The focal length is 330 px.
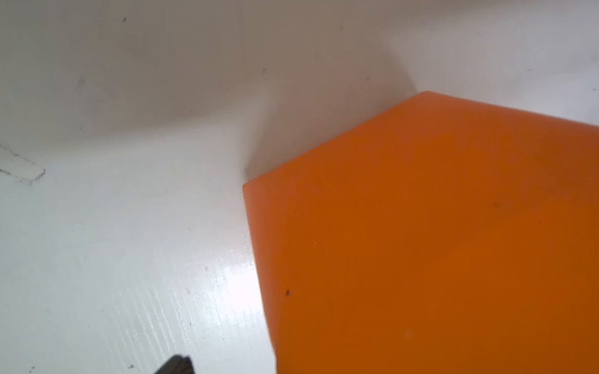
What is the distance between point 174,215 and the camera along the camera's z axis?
0.673 ft

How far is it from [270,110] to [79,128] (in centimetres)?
10.3

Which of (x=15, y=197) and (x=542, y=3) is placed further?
(x=542, y=3)

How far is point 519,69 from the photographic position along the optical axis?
21.9 centimetres

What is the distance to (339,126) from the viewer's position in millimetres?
209

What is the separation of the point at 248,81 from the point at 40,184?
0.409 feet

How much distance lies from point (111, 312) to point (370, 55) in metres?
0.216

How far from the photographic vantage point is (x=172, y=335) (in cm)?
22.0

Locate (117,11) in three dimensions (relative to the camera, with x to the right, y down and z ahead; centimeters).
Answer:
(-9.5, -8.6, 18.3)

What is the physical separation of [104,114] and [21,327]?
12.7 cm

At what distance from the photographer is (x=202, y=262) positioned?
213 millimetres

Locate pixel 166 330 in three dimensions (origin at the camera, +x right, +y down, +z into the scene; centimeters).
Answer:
(-8.3, 8.6, 21.8)

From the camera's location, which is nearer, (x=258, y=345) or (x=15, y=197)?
(x=15, y=197)

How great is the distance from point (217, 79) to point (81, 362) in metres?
0.181

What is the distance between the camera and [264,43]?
0.195 metres

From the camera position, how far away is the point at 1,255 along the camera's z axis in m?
0.196

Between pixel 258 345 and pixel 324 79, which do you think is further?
pixel 258 345

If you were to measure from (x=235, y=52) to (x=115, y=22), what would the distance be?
0.204 ft

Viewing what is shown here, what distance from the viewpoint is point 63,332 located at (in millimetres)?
209

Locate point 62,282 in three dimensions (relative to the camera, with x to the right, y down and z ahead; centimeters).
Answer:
(-13.6, 5.2, 20.3)

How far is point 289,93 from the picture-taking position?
0.202 metres
